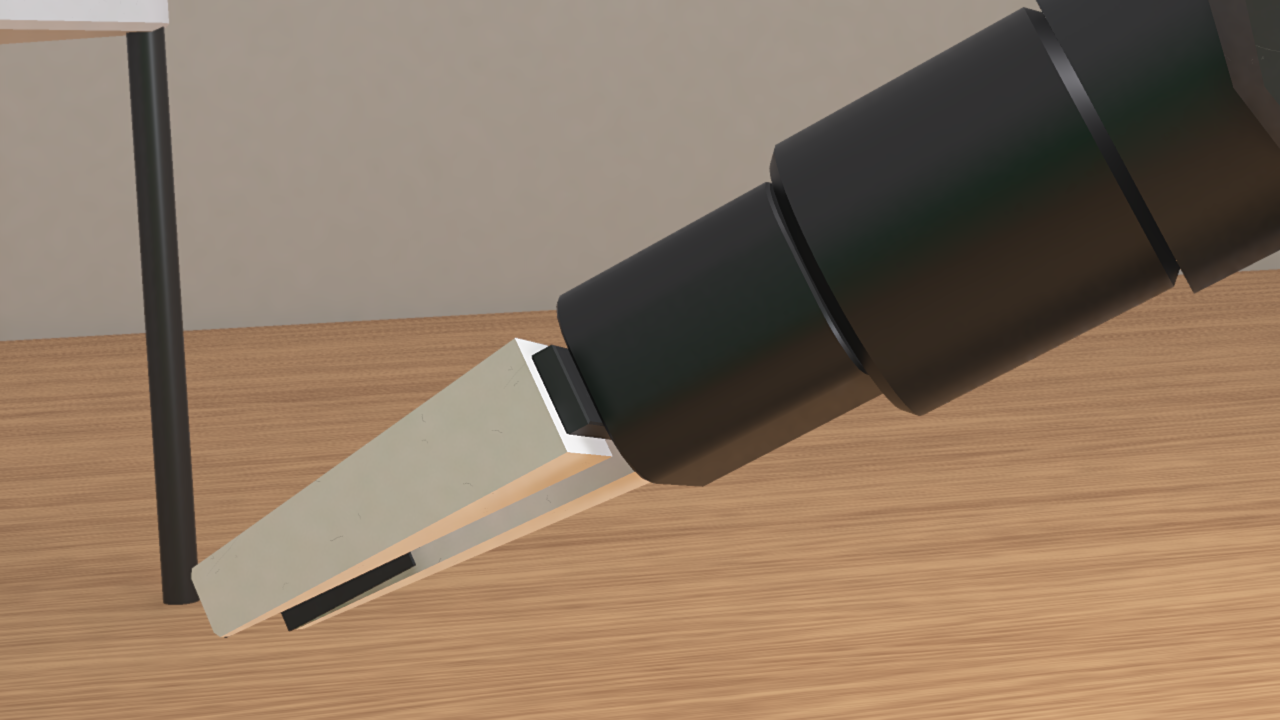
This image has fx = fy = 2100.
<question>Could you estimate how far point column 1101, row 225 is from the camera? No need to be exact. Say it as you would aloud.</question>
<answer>four hundred thirty-four millimetres</answer>
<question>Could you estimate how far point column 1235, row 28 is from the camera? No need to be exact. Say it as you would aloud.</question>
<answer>four hundred six millimetres</answer>
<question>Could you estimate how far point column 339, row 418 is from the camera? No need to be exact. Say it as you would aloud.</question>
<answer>two thousand five hundred fifty-one millimetres</answer>
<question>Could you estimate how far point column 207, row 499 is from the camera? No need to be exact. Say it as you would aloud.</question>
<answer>two thousand thirty-four millimetres</answer>
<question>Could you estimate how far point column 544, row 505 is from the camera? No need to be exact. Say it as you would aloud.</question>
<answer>five hundred fourteen millimetres</answer>
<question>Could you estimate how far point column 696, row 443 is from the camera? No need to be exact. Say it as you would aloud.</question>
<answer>four hundred fifty-seven millimetres</answer>
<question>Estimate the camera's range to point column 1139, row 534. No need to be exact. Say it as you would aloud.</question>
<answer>one thousand seven hundred eighteen millimetres</answer>
